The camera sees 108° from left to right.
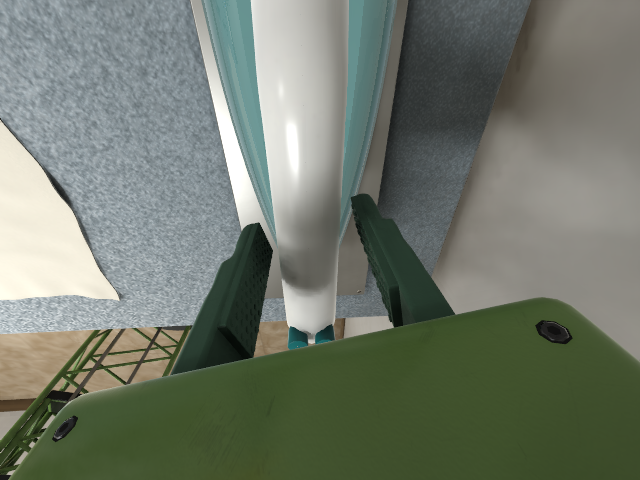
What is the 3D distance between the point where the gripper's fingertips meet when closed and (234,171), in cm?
11.7

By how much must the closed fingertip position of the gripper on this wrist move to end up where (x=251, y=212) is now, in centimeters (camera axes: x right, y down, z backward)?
(-6.5, -1.5, -10.0)

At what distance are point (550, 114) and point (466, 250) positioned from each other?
173 millimetres

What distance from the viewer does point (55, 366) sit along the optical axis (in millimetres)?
1784

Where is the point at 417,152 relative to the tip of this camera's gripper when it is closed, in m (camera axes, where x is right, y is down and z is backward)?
(0.101, -0.071, -0.080)

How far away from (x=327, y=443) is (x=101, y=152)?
11.28 inches

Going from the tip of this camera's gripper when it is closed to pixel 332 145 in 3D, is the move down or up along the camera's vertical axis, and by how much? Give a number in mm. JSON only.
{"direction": "up", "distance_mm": 18}

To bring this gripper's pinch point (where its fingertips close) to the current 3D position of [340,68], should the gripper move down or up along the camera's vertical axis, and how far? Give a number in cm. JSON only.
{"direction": "up", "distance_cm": 3.6}

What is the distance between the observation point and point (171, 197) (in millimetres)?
237

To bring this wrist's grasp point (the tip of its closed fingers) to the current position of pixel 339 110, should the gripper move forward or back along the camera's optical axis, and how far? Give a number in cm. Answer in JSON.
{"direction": "back", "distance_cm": 7.3}

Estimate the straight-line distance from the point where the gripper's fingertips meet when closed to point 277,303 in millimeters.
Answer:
222

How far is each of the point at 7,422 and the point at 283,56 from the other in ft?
11.41

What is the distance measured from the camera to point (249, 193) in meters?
0.23

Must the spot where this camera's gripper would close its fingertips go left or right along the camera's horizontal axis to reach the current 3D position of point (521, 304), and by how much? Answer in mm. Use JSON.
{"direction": "right", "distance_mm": 45}

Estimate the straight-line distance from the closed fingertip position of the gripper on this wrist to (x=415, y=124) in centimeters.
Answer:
14.7

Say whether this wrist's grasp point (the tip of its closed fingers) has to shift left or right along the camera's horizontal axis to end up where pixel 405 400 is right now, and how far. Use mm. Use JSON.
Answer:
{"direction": "right", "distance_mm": 20}

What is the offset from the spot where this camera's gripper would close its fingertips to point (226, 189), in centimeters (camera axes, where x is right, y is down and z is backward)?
(-8.8, -3.7, -9.0)

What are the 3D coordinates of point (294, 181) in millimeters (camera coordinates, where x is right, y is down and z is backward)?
(-9, -20, -81)

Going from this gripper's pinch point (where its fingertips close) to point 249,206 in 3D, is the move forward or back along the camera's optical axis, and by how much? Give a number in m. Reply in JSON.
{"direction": "forward", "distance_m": 0.096}

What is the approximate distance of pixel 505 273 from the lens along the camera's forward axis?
0.861 feet
